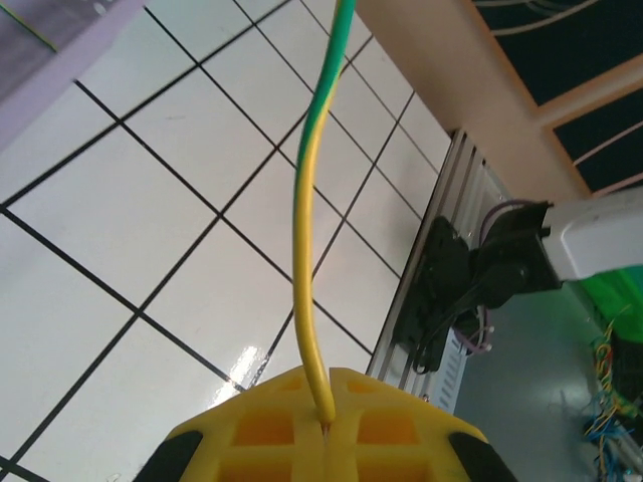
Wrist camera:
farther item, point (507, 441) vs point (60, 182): Point (507, 441).
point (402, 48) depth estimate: 24.0 in.
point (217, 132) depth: 13.6 in.
